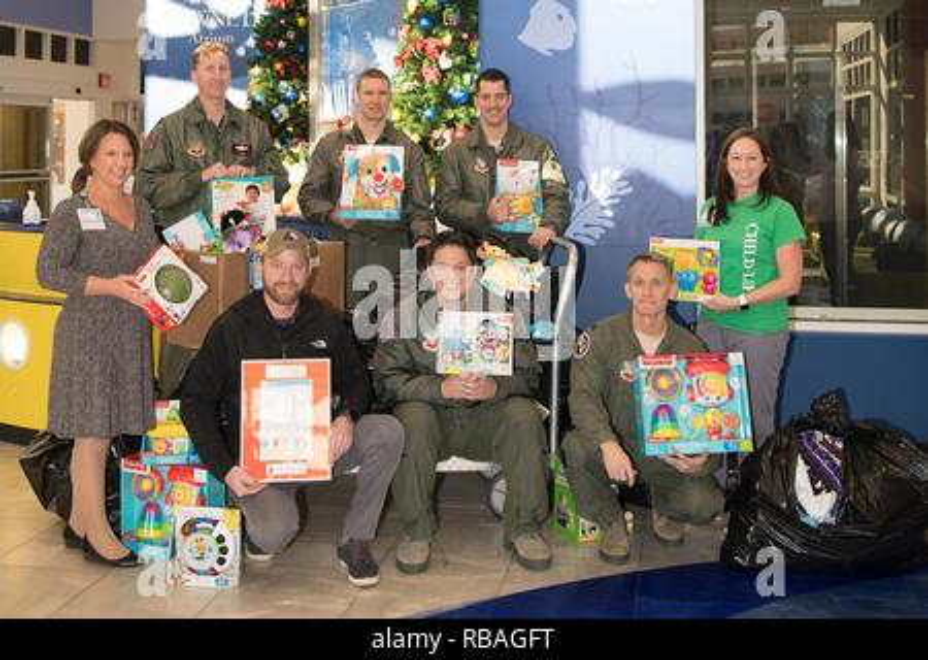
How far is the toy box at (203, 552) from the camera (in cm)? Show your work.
Edges: (207, 506), (207, 587)
Physical size ≈ 27.1 cm
Apparent size = 587 - 506 = 81 px
Focal length ≈ 1150 px
Distance = focal length · physical size / apparent size = 1150 · 27.1 / 81 = 384.8 cm
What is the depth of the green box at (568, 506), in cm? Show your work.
Edges: (552, 465), (594, 543)
Physical size ≈ 34.3 cm
Apparent size = √((594 - 552)² + (543 - 465)²) = 89 px
Distance = focal length · physical size / apparent size = 1150 · 34.3 / 89 = 443.2 cm
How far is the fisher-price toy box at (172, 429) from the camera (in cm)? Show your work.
Edges: (170, 399), (170, 464)
Physical size ≈ 23.1 cm
Apparent size = 464 - 399 = 65 px
Distance = focal length · physical size / apparent size = 1150 · 23.1 / 65 = 408.7 cm
